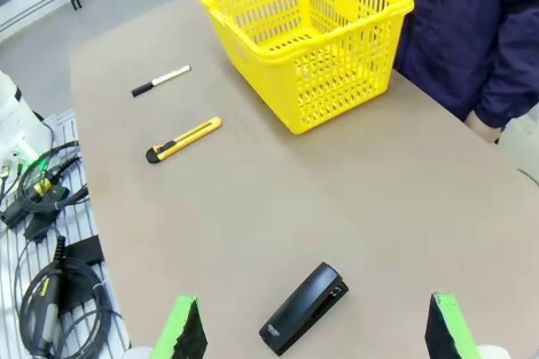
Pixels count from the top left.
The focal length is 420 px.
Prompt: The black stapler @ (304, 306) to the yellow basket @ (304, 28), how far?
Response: That's roughly 618 mm.

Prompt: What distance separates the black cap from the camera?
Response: 814 mm or so.

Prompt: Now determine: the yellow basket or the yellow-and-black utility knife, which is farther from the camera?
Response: The yellow basket is the farther one.

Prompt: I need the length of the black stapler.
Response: It's about 114 mm long.

